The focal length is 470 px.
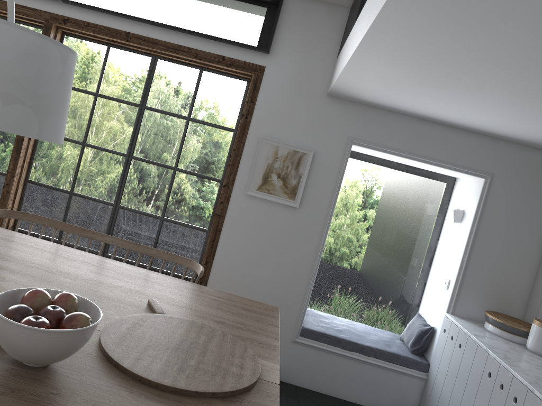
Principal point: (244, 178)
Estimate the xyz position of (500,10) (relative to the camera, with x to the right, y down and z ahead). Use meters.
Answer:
(0.81, -0.53, 1.47)

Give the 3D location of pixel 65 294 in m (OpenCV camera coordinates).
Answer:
(-0.57, 0.37, 1.49)

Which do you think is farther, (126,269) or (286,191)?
(286,191)

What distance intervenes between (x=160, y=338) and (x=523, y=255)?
307 cm

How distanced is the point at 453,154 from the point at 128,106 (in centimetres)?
265

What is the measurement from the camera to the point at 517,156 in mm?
3573

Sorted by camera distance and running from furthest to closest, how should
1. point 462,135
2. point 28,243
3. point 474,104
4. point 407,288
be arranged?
point 407,288 > point 462,135 > point 474,104 > point 28,243

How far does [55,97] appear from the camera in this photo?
137cm

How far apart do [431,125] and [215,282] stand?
2094mm

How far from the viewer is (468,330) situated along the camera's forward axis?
3.25m

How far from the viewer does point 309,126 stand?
12.1 ft

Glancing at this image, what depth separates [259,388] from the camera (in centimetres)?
160

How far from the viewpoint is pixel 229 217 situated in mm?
3749

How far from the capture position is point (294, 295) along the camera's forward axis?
146 inches

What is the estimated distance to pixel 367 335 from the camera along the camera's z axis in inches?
155

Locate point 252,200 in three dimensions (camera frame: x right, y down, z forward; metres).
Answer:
(0.07, 0.18, 3.73)

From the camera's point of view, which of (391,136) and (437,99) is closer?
(437,99)

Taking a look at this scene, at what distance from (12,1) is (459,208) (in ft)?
11.9

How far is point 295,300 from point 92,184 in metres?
1.95

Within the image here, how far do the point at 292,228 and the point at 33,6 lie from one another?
2791mm

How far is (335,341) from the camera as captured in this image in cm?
371

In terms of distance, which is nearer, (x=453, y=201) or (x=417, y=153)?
(x=417, y=153)

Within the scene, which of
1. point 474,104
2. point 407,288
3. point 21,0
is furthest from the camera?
point 407,288
